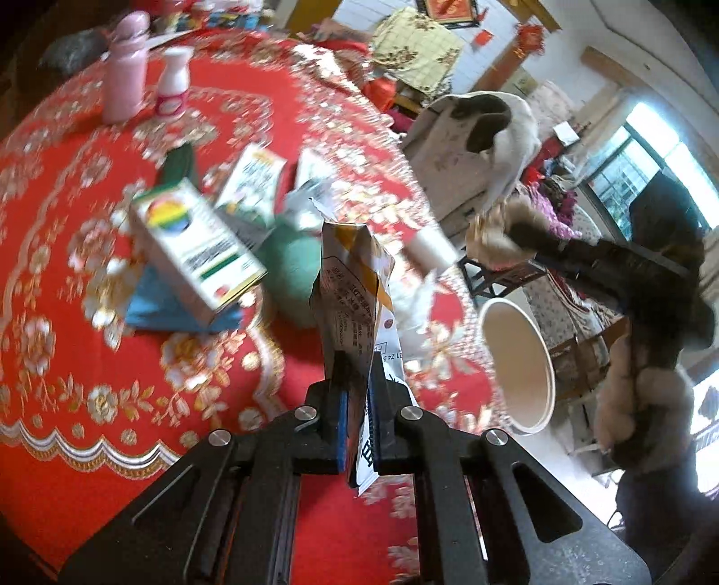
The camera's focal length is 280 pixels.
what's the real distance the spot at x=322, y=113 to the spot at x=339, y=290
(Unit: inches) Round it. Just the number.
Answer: 19
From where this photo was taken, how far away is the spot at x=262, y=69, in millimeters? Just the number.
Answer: 487
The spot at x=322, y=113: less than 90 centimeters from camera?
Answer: yes
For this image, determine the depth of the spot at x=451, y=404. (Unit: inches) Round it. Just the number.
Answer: 10
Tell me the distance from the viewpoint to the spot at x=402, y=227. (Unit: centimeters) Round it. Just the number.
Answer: 36
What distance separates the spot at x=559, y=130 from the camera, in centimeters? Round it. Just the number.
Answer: 208
